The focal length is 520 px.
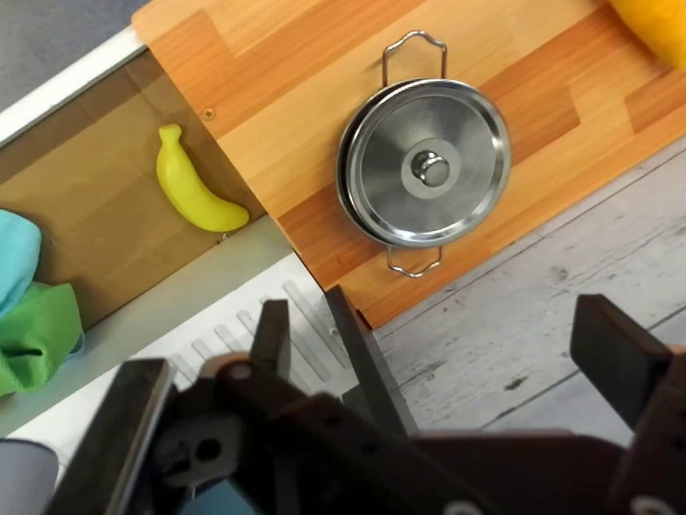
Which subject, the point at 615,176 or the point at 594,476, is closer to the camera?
the point at 594,476

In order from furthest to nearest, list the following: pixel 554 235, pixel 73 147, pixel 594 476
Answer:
1. pixel 73 147
2. pixel 554 235
3. pixel 594 476

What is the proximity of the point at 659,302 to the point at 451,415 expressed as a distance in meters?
0.120

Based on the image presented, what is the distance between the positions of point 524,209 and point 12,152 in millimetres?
356

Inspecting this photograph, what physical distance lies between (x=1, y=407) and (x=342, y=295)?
27.0cm

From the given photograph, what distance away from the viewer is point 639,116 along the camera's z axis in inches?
13.59

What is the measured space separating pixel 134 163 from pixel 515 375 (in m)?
0.302

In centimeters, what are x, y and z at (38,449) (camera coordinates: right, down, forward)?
(-13.1, 8.3, 22.6)

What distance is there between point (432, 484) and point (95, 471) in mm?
52

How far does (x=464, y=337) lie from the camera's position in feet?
1.044

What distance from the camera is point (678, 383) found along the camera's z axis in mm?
101

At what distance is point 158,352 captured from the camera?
0.353m

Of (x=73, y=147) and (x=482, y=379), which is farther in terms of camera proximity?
(x=73, y=147)

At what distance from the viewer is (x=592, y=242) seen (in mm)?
323

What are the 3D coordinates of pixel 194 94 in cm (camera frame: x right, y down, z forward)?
(-8.3, -9.1, 29.5)

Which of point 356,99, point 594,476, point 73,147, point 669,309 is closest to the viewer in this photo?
point 594,476

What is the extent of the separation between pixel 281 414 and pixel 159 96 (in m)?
0.335

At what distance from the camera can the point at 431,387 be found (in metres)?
0.302

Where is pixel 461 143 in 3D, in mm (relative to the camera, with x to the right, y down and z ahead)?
(64, -62, 283)

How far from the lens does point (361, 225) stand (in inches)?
12.03

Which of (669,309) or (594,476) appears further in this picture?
(669,309)

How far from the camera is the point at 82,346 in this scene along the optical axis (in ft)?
1.372

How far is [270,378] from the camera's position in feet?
0.360
